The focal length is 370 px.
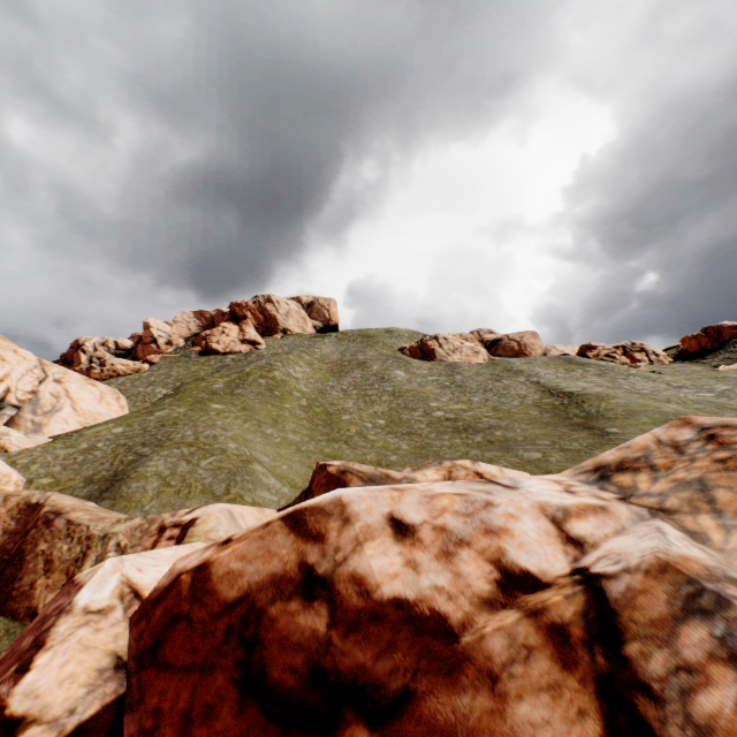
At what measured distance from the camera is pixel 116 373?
6028cm

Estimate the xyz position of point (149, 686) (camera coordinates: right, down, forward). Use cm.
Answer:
(-239, 346, 401)

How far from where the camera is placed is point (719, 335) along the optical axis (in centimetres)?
5550

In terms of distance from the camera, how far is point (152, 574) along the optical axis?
26.2 feet

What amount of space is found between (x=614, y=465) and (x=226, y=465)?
1805 centimetres

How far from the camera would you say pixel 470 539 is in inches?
179

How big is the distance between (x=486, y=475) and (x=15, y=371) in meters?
29.3

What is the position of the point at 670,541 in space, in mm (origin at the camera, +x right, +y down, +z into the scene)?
(3457, 1982, 4215)

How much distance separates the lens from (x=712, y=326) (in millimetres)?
56688

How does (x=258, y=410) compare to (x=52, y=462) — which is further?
(x=258, y=410)

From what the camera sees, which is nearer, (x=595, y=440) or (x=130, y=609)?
(x=130, y=609)

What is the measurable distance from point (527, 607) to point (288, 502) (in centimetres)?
1594

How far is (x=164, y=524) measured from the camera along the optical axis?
13.2m

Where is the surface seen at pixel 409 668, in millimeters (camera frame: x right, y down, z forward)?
(397, 2910, 3574)

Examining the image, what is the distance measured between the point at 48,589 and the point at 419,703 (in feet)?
45.9

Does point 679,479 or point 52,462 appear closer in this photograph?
point 679,479

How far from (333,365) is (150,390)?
27.1m

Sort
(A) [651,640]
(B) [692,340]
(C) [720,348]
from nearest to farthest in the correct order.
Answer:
(A) [651,640]
(C) [720,348]
(B) [692,340]

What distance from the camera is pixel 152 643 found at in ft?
13.7

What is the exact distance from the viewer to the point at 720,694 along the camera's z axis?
2994 millimetres

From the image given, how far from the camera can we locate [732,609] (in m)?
3.33

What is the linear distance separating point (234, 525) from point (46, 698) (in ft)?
24.8

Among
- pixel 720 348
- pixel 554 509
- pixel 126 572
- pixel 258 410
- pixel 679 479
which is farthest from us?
pixel 720 348
